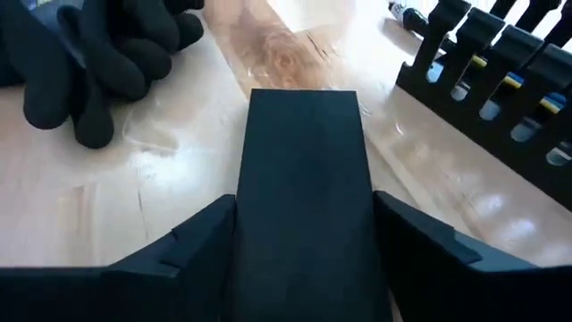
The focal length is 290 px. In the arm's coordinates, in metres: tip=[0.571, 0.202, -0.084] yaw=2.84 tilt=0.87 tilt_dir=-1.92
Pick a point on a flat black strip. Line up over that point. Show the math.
Flat black strip: pixel (304, 197)
Spot straight below the gripper: (313, 211)
Gap right in the image ≈ -0.005 m
Gap up in the image ≈ 0.002 m
Image right, in the arm's axes = (cos(yaw), sin(yaw)) = (cos(2.84), sin(2.84)) = (-0.955, 0.297)
Image up, in the arm's axes = (-sin(yaw), cos(yaw)) = (-0.297, -0.955)
Move = gap right × image right + gap up × image up = -0.005 × (-0.955, 0.297) + 0.002 × (-0.297, -0.955) = (0.004, -0.003) m
Target = tip + move = (0.571, 0.202) + (0.004, -0.003) = (0.575, 0.199) m
Length of the move = √(0.004² + (-0.003)²) = 0.005 m
Lined up before moving (within 0.02 m)? 0.005 < 0.02, so yes
